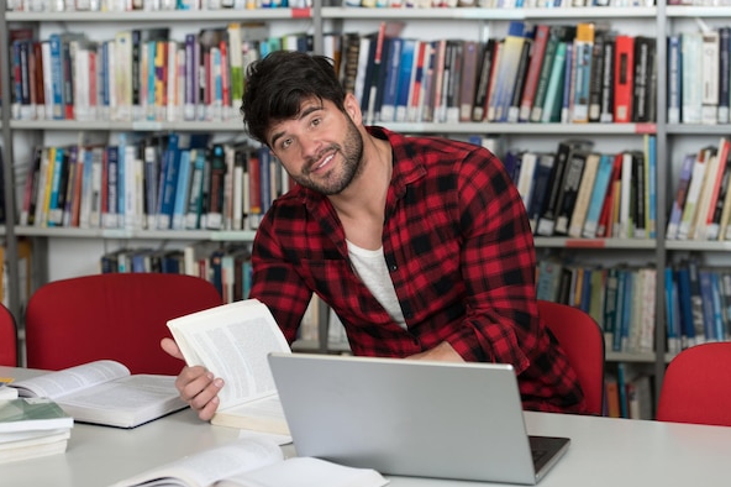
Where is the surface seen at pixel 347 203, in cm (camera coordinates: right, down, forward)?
(-3, -8, 228)

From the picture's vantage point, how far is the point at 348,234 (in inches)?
90.6

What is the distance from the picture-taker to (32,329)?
2.59 meters

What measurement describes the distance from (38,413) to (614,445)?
2.77ft

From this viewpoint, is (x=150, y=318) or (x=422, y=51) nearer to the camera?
(x=150, y=318)

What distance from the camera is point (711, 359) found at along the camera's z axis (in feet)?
6.39

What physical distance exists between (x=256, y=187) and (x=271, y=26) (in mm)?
555

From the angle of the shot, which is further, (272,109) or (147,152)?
(147,152)

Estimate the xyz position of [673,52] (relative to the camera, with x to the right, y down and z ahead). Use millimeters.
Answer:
(872, -540, 3391)

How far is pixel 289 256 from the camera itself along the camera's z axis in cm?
236

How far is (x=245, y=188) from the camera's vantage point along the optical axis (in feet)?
12.4

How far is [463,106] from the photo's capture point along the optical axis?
3554mm

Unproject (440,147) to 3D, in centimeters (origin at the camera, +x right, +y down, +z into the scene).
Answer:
(14, -18, 228)

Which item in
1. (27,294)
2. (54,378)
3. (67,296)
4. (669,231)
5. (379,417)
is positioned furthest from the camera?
(27,294)

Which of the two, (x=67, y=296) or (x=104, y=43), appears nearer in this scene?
(x=67, y=296)

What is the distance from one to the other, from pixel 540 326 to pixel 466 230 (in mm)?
221

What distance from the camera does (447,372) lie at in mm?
1480

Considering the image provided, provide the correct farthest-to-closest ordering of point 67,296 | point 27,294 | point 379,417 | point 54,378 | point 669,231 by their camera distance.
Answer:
1. point 27,294
2. point 669,231
3. point 67,296
4. point 54,378
5. point 379,417

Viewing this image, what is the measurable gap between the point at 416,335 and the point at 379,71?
1485 millimetres

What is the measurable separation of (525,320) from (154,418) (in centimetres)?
66

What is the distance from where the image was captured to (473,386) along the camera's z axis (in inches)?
58.4

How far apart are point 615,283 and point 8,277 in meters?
2.00

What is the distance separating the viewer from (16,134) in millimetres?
4094
